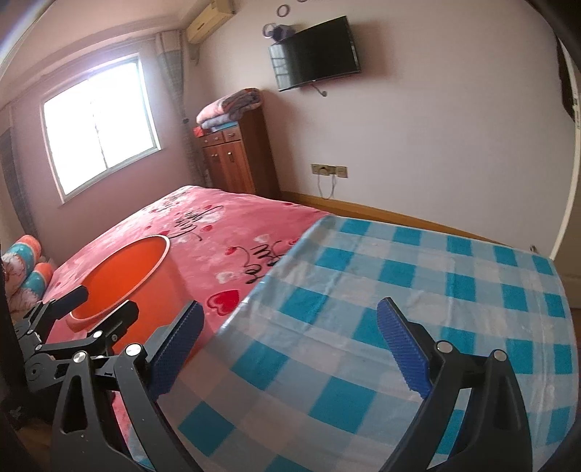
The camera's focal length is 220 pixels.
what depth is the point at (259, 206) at 90.3 centimeters
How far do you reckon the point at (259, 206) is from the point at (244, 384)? 75.4 centimeters
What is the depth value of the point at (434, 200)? 122.6 centimeters
